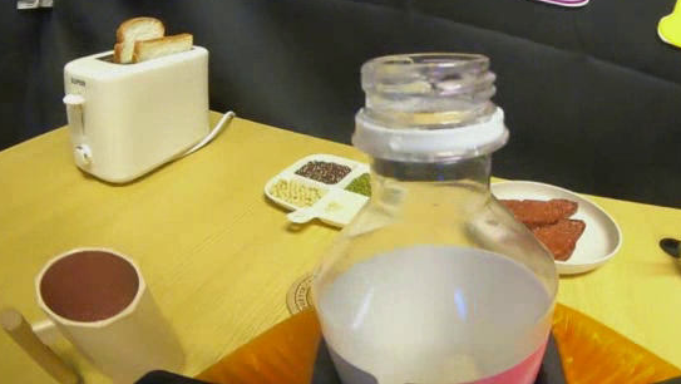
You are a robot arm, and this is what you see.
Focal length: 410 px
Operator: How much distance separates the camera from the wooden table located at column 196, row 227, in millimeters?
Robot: 437 mm
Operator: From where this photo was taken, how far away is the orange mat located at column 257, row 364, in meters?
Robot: 0.109 m
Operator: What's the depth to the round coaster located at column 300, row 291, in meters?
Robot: 0.346 m
